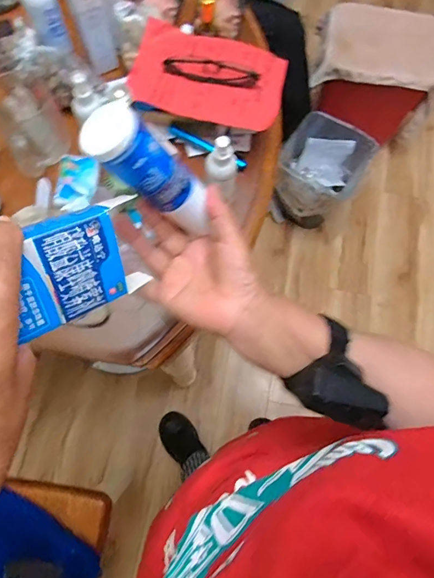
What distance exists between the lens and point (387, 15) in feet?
3.76

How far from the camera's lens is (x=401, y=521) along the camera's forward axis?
0.16 metres

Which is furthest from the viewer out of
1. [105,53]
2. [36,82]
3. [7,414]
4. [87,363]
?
[87,363]

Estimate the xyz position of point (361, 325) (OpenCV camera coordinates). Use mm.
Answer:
(461, 116, 1300)

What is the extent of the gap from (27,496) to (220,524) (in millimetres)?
661

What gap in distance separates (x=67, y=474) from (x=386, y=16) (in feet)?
5.14

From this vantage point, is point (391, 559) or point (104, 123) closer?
point (391, 559)

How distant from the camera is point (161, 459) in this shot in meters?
1.18

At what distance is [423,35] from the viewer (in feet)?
3.75

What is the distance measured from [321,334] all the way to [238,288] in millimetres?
77

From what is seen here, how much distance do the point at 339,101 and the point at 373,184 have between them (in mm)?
302

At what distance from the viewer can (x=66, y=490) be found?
77.7 centimetres

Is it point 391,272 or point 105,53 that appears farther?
point 391,272

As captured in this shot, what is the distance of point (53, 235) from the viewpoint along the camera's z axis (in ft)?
0.82

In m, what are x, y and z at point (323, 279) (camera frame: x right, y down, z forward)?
(0.358, -0.033, 1.366)

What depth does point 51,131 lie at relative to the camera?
1.863 ft

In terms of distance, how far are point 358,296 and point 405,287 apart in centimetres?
16.5

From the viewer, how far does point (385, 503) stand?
0.17 meters

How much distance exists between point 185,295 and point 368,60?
3.904 feet

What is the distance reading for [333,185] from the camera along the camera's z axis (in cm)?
129.5

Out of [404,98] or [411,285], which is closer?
[404,98]

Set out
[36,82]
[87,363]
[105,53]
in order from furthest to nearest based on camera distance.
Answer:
1. [87,363]
2. [105,53]
3. [36,82]

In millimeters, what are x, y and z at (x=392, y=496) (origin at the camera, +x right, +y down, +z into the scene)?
(74, 88, 174)
